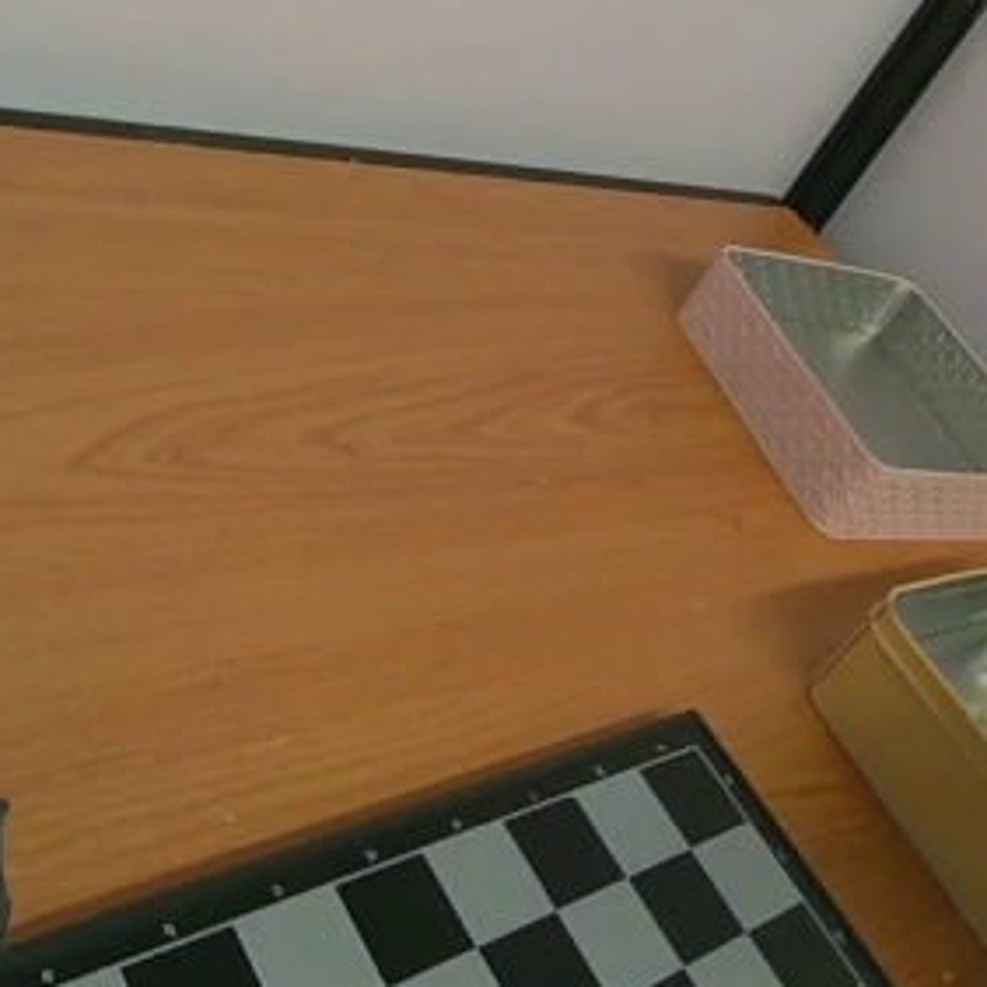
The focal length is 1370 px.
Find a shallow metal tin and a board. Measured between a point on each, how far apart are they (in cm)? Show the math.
Shallow metal tin: pixel (845, 337), depth ≈ 86.0 cm
Board: pixel (572, 960), depth ≈ 39.7 cm
Difference across the image ≈ 23.6 cm
Depth difference = 86.0 - 39.7 = 46.3 cm
Distance = sqrt(difference across the image^2 + depth difference^2) = sqrt(23.6^2 + 46.3^2) = 52.0 cm
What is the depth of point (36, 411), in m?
0.48
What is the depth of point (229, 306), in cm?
57.9
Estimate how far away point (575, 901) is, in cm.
41.5
